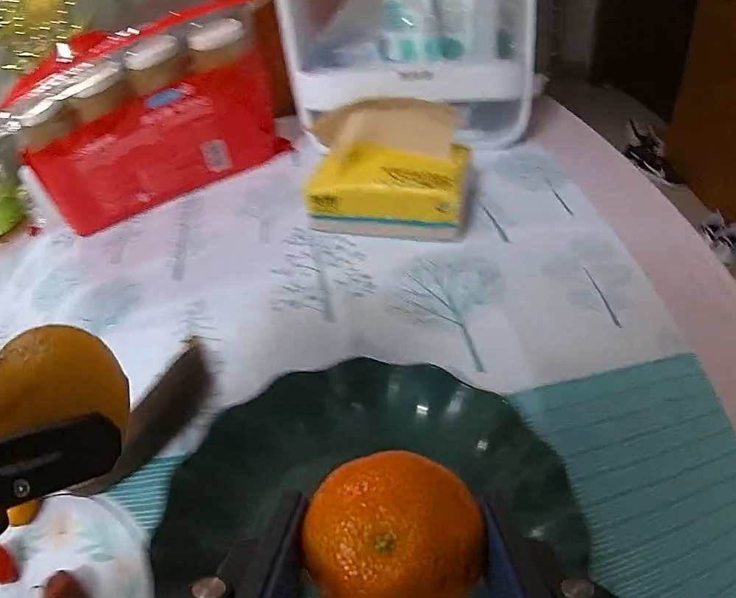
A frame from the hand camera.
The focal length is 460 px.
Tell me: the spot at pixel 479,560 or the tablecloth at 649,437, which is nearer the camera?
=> The spot at pixel 479,560 is the nearer one.
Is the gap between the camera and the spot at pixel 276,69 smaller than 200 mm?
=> no
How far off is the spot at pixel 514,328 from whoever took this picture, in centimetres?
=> 31.2 cm.
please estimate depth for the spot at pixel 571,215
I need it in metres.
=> Somewhere near 0.397 m.
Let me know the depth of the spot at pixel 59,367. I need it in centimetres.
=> The depth is 10.7 cm.
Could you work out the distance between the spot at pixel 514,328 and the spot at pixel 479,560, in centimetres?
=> I get 23.9 cm.
